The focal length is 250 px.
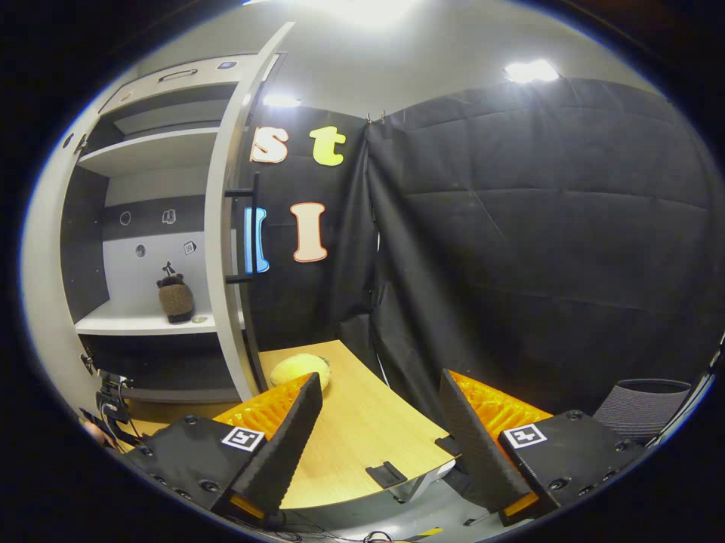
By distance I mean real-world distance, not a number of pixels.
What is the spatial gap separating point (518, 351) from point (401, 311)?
57.3 cm

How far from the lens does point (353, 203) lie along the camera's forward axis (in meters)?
1.216

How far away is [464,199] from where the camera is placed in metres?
0.748

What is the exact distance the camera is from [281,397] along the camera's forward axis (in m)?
0.106

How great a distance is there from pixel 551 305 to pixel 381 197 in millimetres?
910

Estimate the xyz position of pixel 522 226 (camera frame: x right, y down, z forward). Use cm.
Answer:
(47.3, -15.7, 59.4)

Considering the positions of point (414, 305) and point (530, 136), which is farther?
point (414, 305)

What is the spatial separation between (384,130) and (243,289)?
117.8cm

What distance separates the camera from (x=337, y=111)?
1.112 metres

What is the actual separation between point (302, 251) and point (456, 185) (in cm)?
75.1

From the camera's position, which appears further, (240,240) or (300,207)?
(300,207)

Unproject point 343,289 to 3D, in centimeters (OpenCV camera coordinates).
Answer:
(-9.5, 10.6, 121.8)

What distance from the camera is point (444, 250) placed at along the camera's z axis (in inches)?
33.12

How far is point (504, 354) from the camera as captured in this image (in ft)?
2.191

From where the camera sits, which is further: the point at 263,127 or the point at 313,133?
the point at 313,133

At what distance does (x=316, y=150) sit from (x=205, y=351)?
1.131 meters

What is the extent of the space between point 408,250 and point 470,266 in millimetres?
320

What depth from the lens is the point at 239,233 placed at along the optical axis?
39.8 centimetres

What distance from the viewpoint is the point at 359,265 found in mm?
1210

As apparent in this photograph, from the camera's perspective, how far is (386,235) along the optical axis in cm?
109.9

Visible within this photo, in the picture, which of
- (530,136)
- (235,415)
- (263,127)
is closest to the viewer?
(235,415)

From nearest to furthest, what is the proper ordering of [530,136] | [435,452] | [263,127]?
[435,452] → [530,136] → [263,127]

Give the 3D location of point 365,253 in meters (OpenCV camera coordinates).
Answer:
(0.017, -0.101, 1.205)
